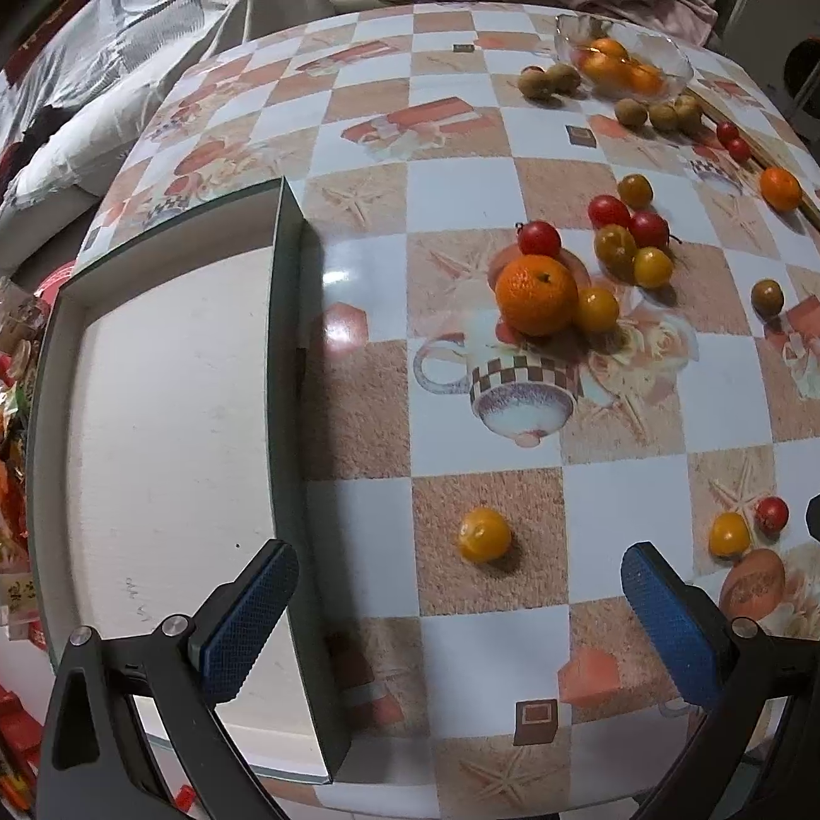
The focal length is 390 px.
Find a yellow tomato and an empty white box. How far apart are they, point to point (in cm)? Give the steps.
Yellow tomato: at (484, 535), depth ≈ 14.5 cm
Empty white box: at (169, 404), depth ≈ 17.0 cm
Gap in the image plane ≈ 17.6 cm
Depth gap = 17.0 − 14.5 = 2.5 cm
Total distance = √(gap in the image plane² + depth gap²) = √(17.6² + 2.5²) = 17.8 cm
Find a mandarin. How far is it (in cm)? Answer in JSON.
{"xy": [535, 294], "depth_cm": 15.1}
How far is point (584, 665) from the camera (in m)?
0.149
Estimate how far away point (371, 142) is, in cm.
20.5
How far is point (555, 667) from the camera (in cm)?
15.0
